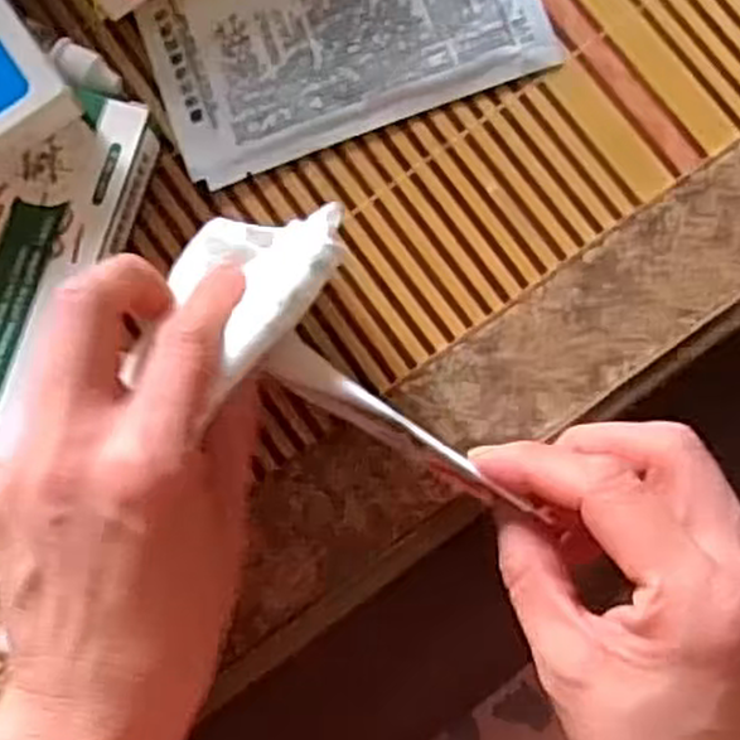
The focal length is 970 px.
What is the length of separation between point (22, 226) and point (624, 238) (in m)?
0.206

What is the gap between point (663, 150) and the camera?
339mm

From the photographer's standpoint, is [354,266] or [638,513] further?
[354,266]

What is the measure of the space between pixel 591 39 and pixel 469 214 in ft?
0.253

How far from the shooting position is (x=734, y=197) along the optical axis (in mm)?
334

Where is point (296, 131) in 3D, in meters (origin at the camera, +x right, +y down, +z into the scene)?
(-0.026, -0.085, 0.344)

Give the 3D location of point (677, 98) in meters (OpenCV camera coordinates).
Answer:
(0.108, -0.095, 0.341)

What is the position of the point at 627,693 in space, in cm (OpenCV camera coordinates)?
(6.8, 8.6, 26.4)

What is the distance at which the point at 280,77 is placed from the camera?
13.59 inches

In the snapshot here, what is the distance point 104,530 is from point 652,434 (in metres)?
0.154

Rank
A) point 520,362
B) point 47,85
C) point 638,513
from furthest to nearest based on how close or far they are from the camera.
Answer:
1. point 520,362
2. point 47,85
3. point 638,513

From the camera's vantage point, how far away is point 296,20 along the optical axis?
1.143 ft

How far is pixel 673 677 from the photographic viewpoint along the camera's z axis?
0.252 m

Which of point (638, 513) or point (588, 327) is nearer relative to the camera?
point (638, 513)

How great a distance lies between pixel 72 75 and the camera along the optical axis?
1.093 ft

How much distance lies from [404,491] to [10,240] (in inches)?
6.23

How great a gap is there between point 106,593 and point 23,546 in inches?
1.12

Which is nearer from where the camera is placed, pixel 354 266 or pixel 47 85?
pixel 47 85

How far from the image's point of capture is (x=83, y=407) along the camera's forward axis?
26.3 cm

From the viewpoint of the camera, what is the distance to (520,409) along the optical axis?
1.091 ft

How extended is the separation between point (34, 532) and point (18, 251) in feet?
0.355

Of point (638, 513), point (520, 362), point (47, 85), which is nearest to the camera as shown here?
point (638, 513)

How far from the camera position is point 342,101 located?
34.3 centimetres
